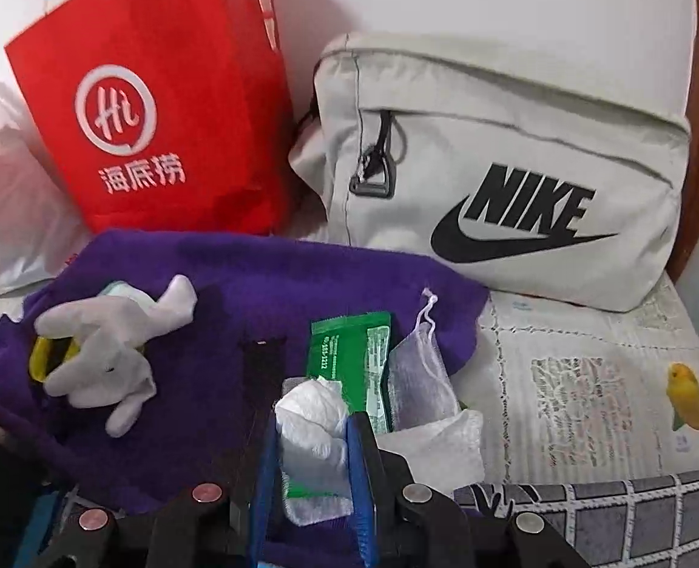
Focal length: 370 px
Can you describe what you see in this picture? My gripper is around a crumpled white item above a purple cloth with small objects on it, with a red paper bag and a pale bag standing behind.
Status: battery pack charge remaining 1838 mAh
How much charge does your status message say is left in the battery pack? 1838 mAh
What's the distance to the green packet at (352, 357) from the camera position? approx. 22.3 centimetres
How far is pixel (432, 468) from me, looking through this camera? approx. 12.1 centimetres
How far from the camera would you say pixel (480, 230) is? approx. 24.4 centimetres
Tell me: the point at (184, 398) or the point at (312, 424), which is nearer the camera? the point at (312, 424)
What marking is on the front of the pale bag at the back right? A black Nike name and swoosh
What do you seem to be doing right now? Gripping a crumpled white item
